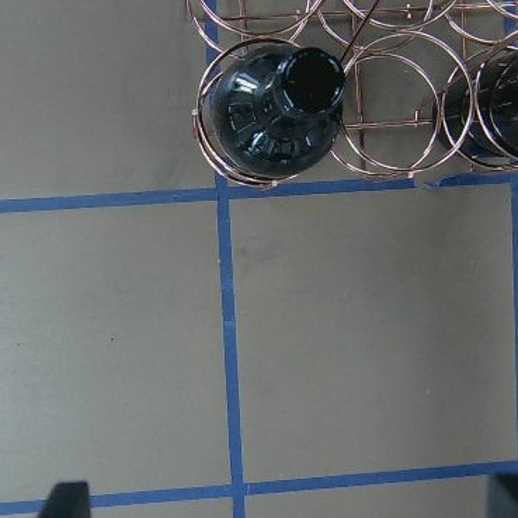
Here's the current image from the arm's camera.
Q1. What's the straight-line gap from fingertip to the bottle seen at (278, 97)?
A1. 157 mm

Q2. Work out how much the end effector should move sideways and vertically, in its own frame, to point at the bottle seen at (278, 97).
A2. 5 mm right and 111 mm up

